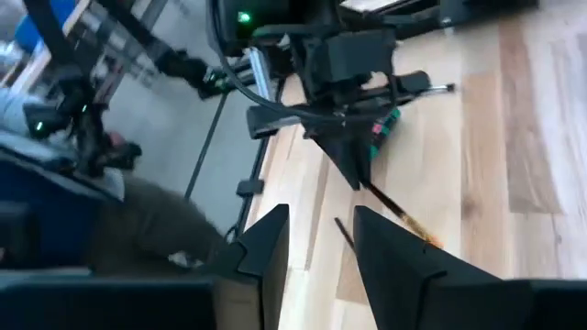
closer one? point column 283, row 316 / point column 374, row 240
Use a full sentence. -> Of point column 283, row 316 and point column 374, row 240, the camera is closer to point column 374, row 240.
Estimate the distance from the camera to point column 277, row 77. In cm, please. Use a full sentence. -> Relative to the camera, point column 277, row 77 sits at a depth of 61.1 centimeters.
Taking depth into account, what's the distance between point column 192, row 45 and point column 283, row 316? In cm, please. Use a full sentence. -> The 3D distance between point column 192, row 45 and point column 283, row 316 comes to 342.4 centimeters.
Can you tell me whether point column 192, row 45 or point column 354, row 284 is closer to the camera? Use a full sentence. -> From the camera's viewpoint, the closer of point column 192, row 45 and point column 354, row 284 is point column 354, row 284.
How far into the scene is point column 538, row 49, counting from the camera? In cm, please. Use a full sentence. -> The depth at point column 538, row 49 is 35.4 centimeters.
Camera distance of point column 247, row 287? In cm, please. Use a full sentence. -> Relative to the camera, point column 247, row 287 sits at a depth of 5.2 centimeters.
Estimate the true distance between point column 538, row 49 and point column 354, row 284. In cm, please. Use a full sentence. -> Point column 538, row 49 and point column 354, row 284 sit about 35.9 centimeters from each other.
